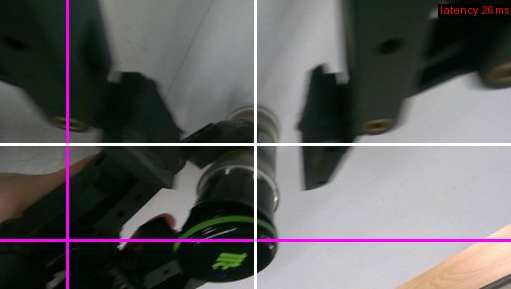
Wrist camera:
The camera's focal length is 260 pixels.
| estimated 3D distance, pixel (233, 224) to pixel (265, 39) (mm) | 120 |
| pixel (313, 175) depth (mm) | 96 |
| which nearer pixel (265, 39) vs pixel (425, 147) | pixel (265, 39) |
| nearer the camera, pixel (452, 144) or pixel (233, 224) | pixel (233, 224) |
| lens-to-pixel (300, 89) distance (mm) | 181 |
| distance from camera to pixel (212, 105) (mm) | 193 |
